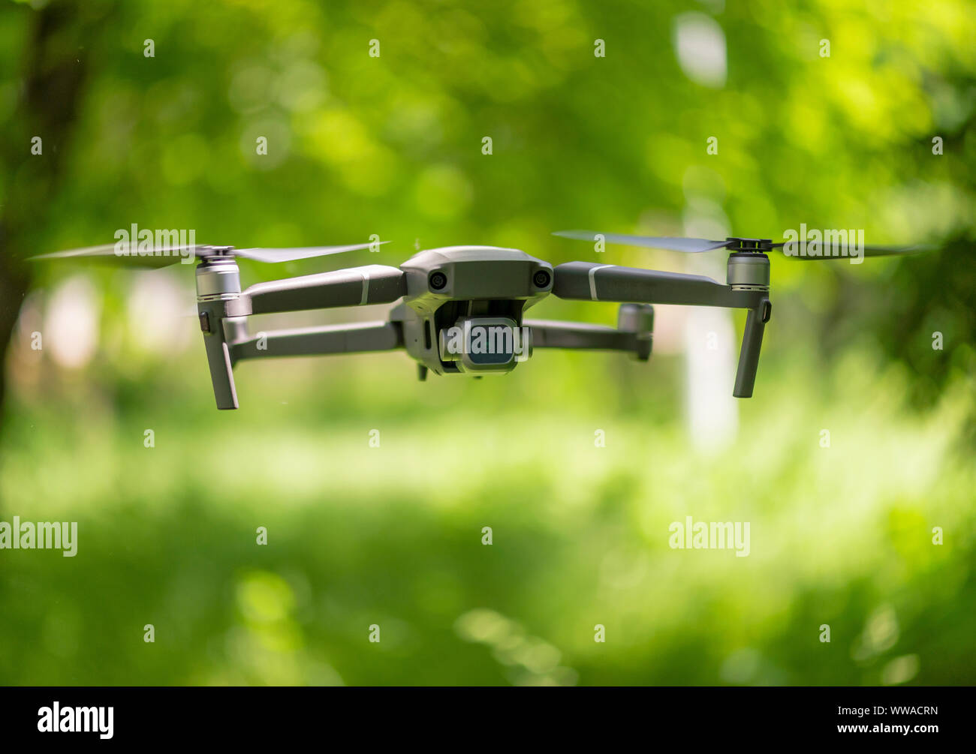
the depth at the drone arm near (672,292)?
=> about 72.8cm
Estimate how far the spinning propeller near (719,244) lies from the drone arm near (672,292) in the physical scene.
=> about 5.1cm
